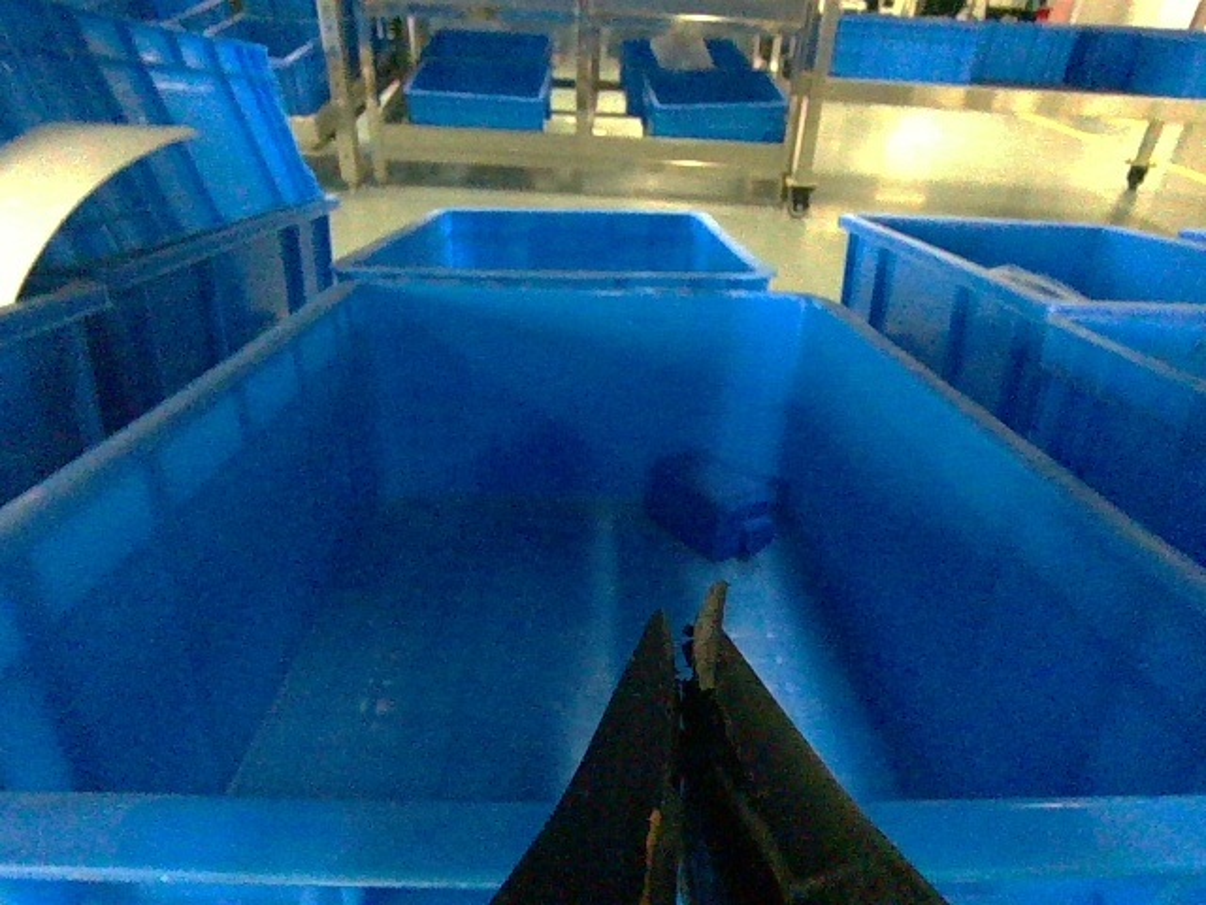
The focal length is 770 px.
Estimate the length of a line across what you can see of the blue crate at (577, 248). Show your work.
Physical span ≈ 31.3 cm
Edges: (376, 245), (747, 252)
Apparent span = √((747 − 376)² + (252 − 245)²) = 371 px
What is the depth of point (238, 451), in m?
0.312
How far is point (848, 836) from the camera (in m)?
0.068
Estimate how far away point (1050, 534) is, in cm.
24.9
